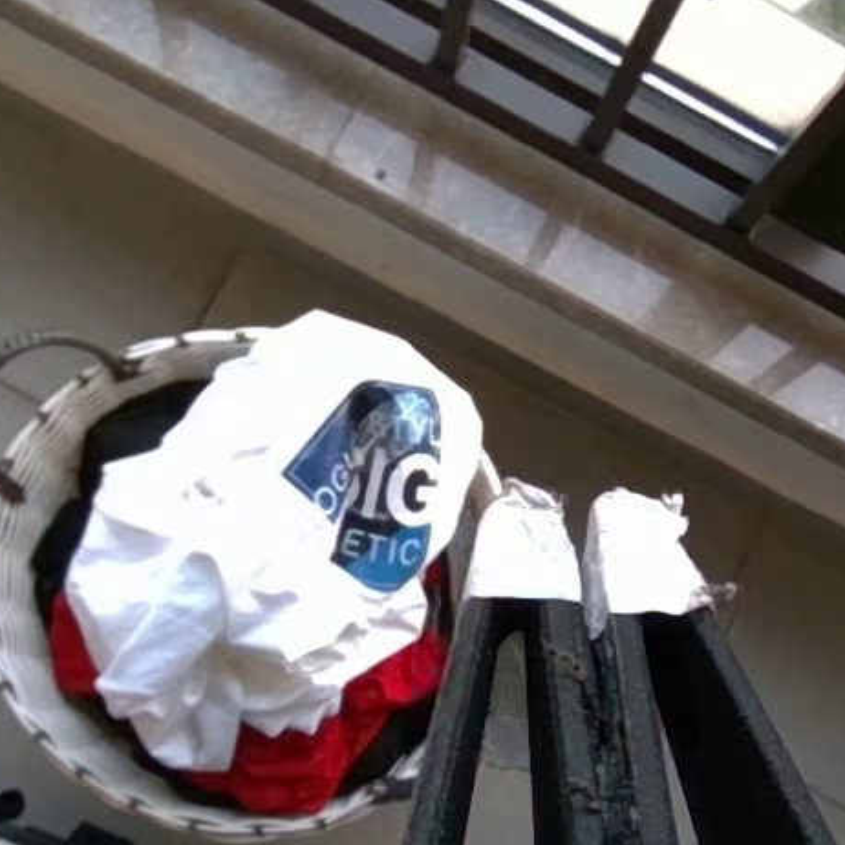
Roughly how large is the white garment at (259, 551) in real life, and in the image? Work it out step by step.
True span ≈ 30.9 cm
Edge pixels: (103, 696), (448, 379)
Span in the image = sqrt((448 - 103)^2 + (696 - 379)^2) = 469 px
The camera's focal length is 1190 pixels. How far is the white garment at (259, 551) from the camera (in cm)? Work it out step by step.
Depth = focal length * true span / span in the image = 1190 * 30.9 / 469 = 78.4 cm
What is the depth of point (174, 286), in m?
1.223
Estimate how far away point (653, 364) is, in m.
1.027
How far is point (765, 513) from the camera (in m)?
1.312
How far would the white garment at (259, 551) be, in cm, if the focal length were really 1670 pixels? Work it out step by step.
Depth = focal length * true span / span in the image = 1670 * 30.9 / 469 = 110.0 cm
